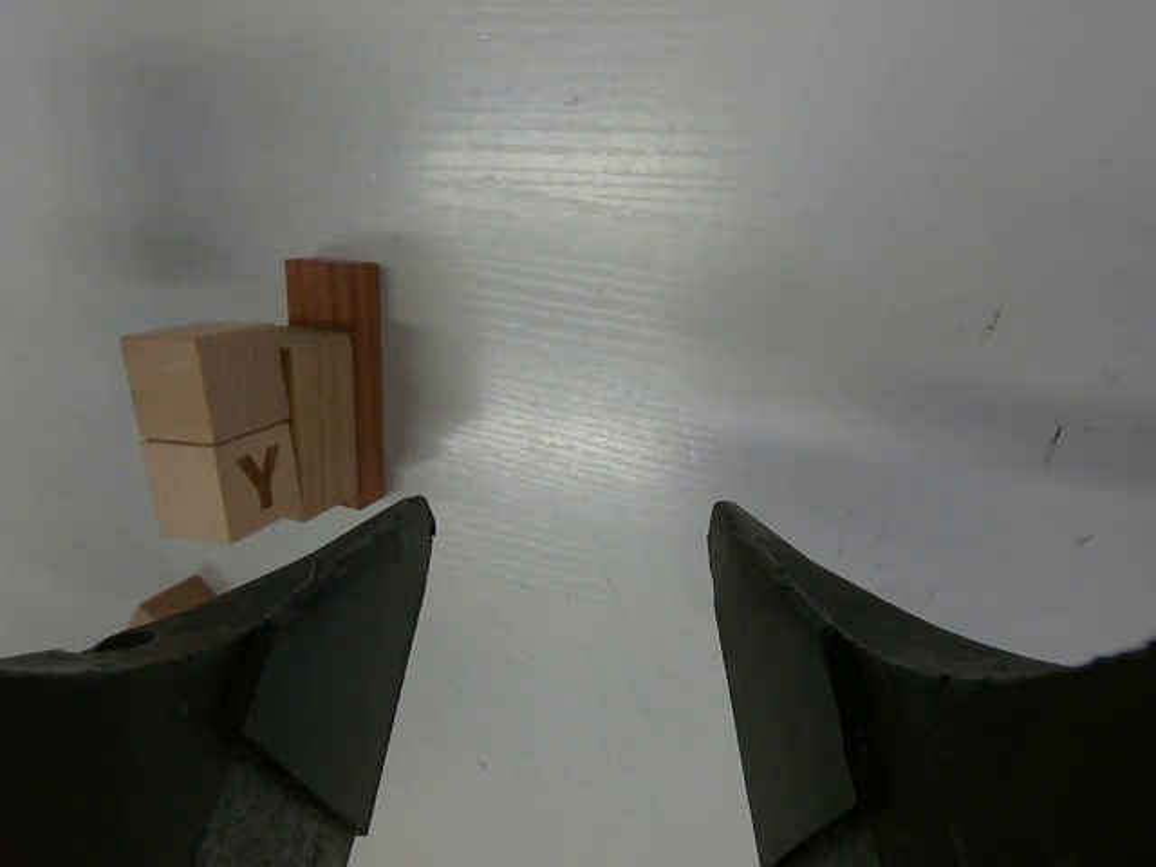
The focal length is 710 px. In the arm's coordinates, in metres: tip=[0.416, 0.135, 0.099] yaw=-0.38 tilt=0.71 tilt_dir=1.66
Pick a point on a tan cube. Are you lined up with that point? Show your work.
Tan cube: pixel (206, 383)
Spot straight below the gripper: (674, 425)
Gap right in the picture ≈ -0.111 m
Gap up in the picture ≈ 0.019 m
Picture right, in the arm's axes = (cos(yaw), sin(yaw)) = (cos(-0.38), sin(-0.38)) = (0.929, -0.371)
Picture up, in the arm's axes = (-sin(yaw), cos(yaw)) = (0.371, 0.929)
Move = gap right * picture right + gap up * picture up = -0.111 * (0.929, -0.371) + 0.019 * (0.371, 0.929) = (-0.096, 0.059) m
New position = tip + move = (0.416, 0.135) + (-0.096, 0.059) = (0.320, 0.194) m
Distance to move = sqrt((-0.096)^2 + 0.059^2) = 0.113 m
Lined up (within 0.02 m)? 0.113 >= 0.02, so no
